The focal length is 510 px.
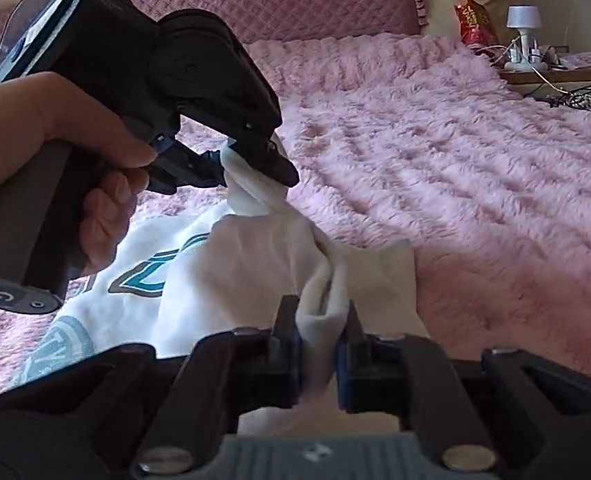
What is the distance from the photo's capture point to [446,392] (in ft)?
0.244

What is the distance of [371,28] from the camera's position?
1.832m

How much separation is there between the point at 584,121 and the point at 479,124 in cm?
22.1

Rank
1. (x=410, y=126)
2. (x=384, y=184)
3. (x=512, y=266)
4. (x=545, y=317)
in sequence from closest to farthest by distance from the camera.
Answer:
(x=545, y=317), (x=512, y=266), (x=384, y=184), (x=410, y=126)

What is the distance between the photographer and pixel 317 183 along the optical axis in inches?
24.76

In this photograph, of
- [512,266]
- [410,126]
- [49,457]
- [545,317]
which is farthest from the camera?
[410,126]

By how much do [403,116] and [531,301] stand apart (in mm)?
701

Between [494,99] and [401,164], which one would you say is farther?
[494,99]

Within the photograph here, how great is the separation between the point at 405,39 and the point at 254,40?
62.5cm

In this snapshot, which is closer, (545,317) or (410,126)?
(545,317)

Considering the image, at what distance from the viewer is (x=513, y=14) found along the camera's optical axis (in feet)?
4.319

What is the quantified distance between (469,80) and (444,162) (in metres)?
0.656

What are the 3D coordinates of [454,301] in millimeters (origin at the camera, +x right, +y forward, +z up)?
(112, 351, -45)

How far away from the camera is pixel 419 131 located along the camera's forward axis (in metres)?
0.844

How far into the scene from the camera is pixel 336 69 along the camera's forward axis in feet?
4.972

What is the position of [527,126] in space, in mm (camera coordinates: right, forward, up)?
(395, 802, 188)

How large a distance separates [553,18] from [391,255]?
229.3cm

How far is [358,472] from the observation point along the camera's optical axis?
5.8cm

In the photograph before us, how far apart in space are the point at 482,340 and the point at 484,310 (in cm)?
3.6

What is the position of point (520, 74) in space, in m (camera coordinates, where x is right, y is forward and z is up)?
(0.621, 1.274, 0.447)

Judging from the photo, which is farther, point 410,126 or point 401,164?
point 410,126

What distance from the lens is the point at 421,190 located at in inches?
22.40

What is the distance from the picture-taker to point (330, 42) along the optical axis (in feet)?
5.788
